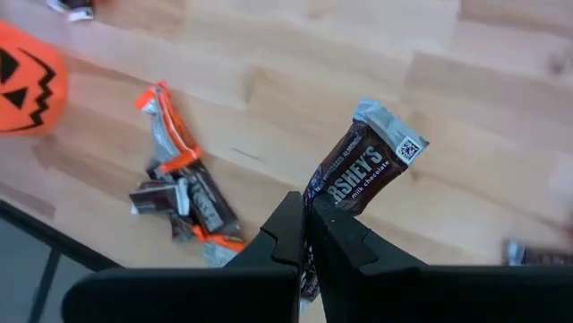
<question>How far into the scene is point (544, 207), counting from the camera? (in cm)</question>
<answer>Roughly 20.1 centimeters.</answer>
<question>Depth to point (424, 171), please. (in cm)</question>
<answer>Somewhere near 22.2 centimeters.</answer>
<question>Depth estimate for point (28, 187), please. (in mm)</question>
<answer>About 335 millimeters from the camera.</answer>
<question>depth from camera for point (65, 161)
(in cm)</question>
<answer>I'd estimate 32.0 centimeters.</answer>
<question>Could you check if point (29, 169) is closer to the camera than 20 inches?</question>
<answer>yes</answer>
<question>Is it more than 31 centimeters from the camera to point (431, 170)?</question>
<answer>no</answer>
